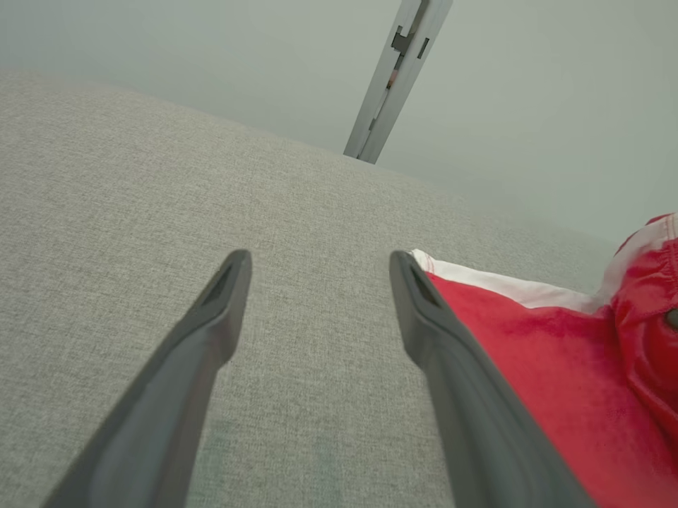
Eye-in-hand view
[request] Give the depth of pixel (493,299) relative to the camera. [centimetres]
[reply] Around 27.3cm.
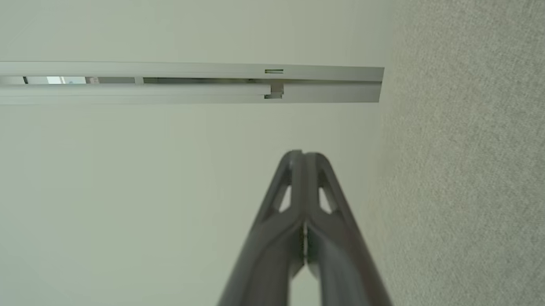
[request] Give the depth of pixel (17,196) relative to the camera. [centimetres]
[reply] Around 79.8cm.
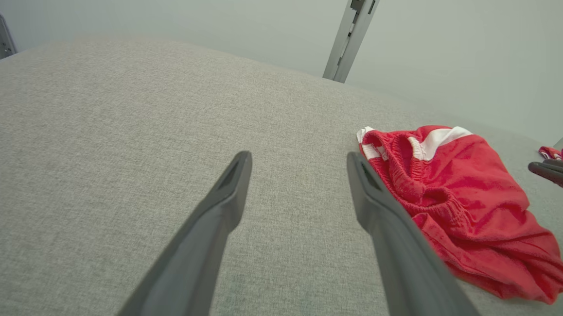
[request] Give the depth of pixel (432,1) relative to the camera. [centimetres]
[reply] Around 57.8cm.
